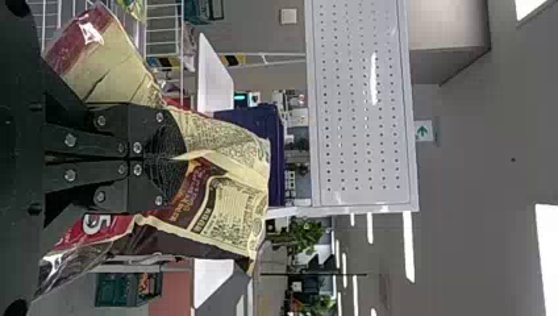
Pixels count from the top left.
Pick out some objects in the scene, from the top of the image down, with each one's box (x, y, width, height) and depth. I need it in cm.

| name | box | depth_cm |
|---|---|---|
| white perforated metal panel | [305, 0, 112, 211] | 52.7 |
| green exit sign | [415, 120, 21, 22] | 311.6 |

